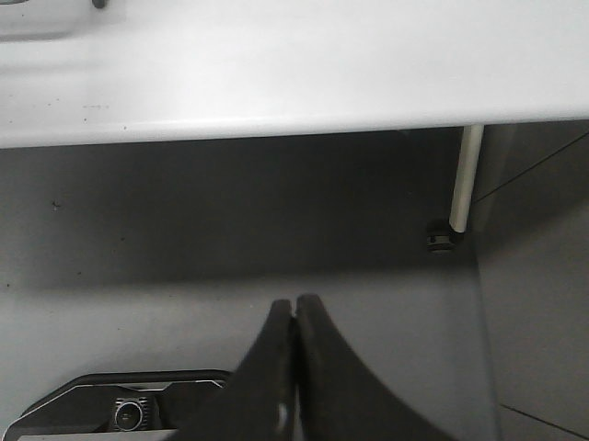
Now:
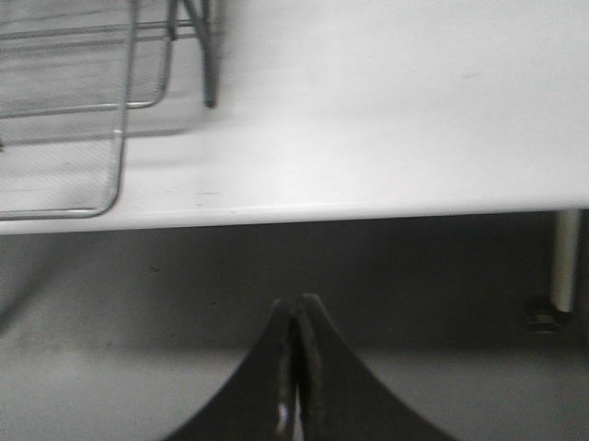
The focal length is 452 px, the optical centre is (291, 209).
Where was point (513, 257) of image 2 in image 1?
[416, 186]
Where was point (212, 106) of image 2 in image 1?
[100, 6]
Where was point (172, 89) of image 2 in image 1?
out of view
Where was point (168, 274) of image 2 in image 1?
[70, 210]
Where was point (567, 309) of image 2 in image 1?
[461, 229]
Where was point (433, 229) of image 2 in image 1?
[345, 160]
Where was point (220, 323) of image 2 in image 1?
[131, 259]
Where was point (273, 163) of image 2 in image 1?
[171, 75]
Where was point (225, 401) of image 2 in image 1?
on the gripper
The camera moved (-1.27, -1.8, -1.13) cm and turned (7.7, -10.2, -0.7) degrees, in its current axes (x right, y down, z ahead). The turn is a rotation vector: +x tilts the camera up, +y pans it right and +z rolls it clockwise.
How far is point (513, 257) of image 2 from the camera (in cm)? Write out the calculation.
Same point in image 1: (416, 186)
Lens distortion: small
Without the rotation = (416, 186) rotated by (-7.7, 10.2, 0.7) degrees = (509, 250)
Shift in y = 250 - 257 = -7 px, too small to triangulate
Estimated depth: about 104.3 cm
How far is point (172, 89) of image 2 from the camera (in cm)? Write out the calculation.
Same point in image 1: out of view, so can't triangulate
Estimated depth: about 45.3 cm
